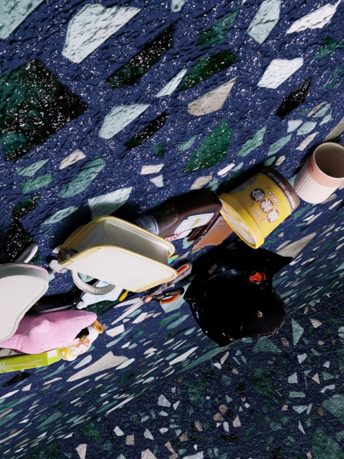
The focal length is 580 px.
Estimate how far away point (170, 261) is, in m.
1.21
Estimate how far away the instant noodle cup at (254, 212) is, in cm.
107.2
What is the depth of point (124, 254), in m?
0.89
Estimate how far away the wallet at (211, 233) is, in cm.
119.7
